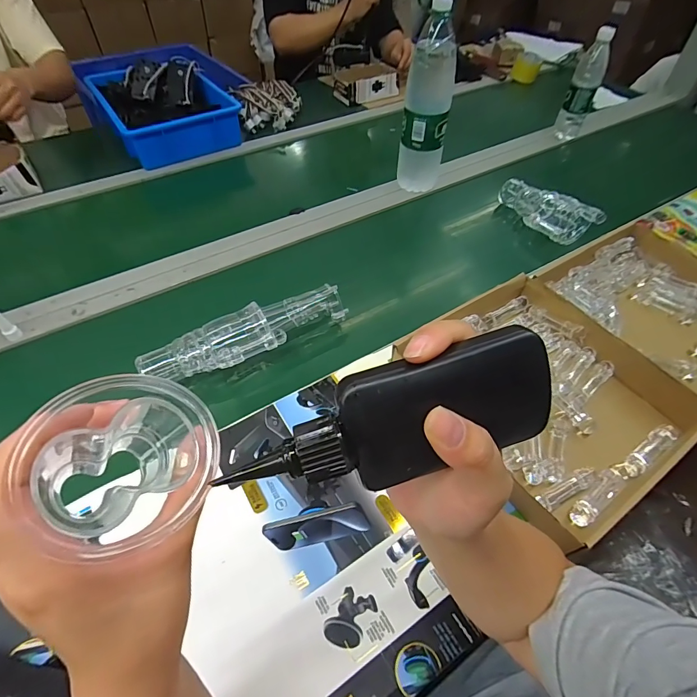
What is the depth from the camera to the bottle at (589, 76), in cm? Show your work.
Opposite edges: (607, 25), (563, 141)
Actual size parallel to the image plane ~ 31.2 cm
Size in pixels = sqrt((607 - 563)**2 + (141 - 25)**2) = 124 px
Focal length ~ 400 px
Depth = focal length * actual size / size in pixels = 400 * 31.2 / 124 = 100.6 cm
